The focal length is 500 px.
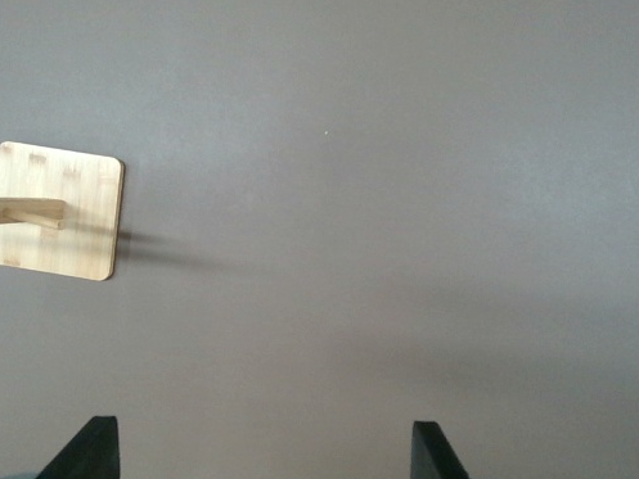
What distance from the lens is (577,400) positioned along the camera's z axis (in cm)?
67.0

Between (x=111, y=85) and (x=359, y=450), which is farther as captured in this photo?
(x=359, y=450)

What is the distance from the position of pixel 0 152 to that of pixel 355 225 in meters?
0.463

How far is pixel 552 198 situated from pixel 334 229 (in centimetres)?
28.0

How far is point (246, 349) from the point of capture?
0.654 meters

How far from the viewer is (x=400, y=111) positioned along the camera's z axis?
2.094 feet

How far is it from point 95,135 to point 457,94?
1.512 feet

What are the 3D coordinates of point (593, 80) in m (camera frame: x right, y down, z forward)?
(0.341, -0.198, 0.642)

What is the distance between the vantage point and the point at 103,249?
0.630m

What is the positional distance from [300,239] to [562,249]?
339 mm

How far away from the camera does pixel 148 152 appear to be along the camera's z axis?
0.633 meters

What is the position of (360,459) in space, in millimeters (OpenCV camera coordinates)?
(56, 300, 668)

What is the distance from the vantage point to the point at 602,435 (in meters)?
0.674

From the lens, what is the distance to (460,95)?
639mm

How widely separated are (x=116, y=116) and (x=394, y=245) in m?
0.392

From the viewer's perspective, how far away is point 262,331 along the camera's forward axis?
0.653 meters

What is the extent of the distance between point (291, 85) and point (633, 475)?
2.277 ft

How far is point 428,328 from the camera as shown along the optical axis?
2.158 feet

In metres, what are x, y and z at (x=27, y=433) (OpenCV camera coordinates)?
(-0.403, 0.268, 0.655)
